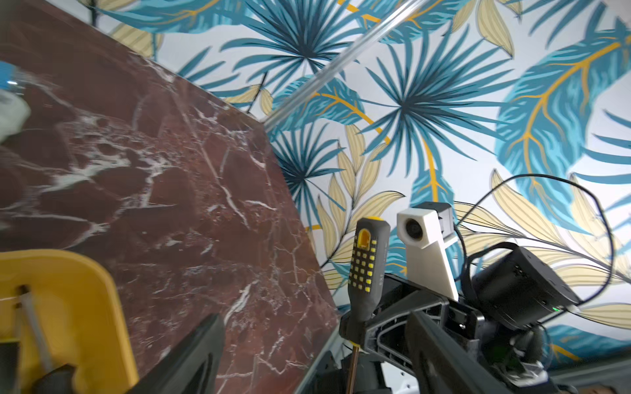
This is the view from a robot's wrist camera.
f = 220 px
Input: Say which is more distant from the camera: the spot at (102,222) or the spot at (181,235).
Output: The spot at (181,235)
Input: Tell me: the spot at (306,71) or the spot at (199,124), which is nearer the camera?
Output: The spot at (199,124)
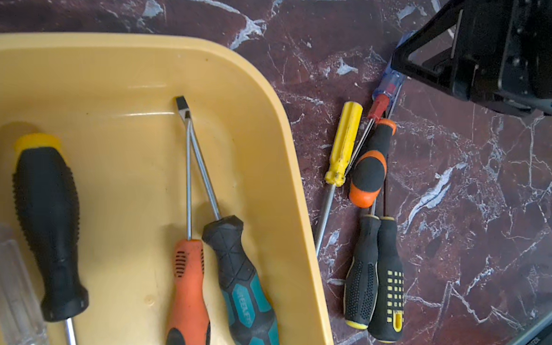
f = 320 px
Input: Say which is more distant from the camera: the spot at (320,261) or the spot at (265,340).
Output: The spot at (320,261)
Input: Tell me: the spot at (542,249) or the spot at (39,223), which is nearer the camera?
Output: The spot at (39,223)
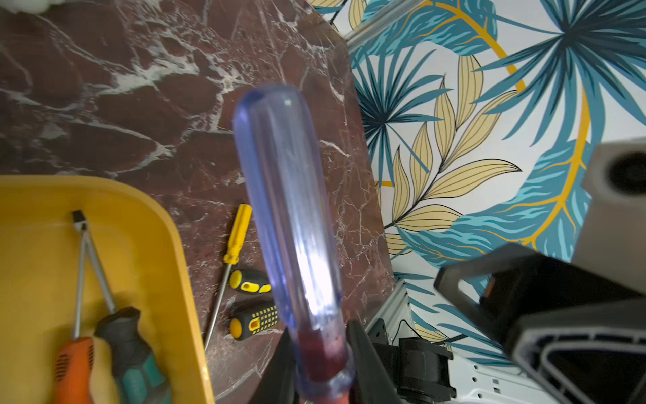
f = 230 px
Input: Say which is more distant from the camera: the spot at (586,40) or the spot at (214,284).
Output: The spot at (586,40)
Input: Tell me: the spot at (94,290) or the spot at (180,108), which is nearer the camera?
Output: The spot at (94,290)
